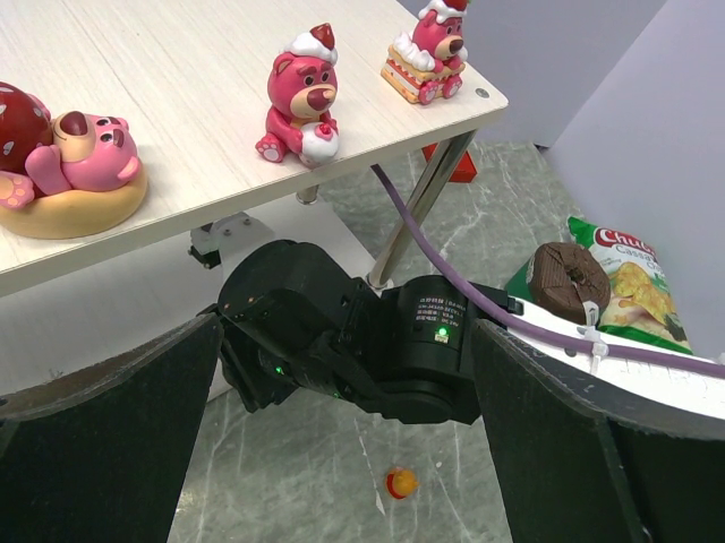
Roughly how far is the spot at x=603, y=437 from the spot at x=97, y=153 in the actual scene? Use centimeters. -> About 19.0 cm.
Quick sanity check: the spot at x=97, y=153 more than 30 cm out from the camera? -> No.
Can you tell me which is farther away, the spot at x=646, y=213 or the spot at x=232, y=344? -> The spot at x=646, y=213.
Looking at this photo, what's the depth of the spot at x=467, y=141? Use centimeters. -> About 37.0 cm.
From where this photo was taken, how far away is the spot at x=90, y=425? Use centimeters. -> About 7.9 cm.
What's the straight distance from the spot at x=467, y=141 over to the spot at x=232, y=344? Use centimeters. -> About 25.3 cm.
